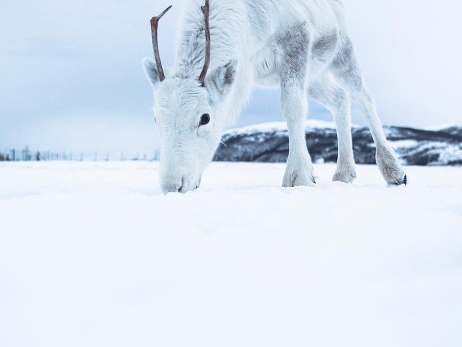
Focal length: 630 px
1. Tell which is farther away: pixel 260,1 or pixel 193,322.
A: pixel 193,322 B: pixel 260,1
B
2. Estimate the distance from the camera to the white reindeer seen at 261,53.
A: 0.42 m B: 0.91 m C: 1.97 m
C
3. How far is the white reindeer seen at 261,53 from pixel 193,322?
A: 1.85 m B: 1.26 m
B
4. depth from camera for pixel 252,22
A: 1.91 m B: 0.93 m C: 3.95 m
A
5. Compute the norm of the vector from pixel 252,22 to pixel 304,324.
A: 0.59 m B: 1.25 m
B
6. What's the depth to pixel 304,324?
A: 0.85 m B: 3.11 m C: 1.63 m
A
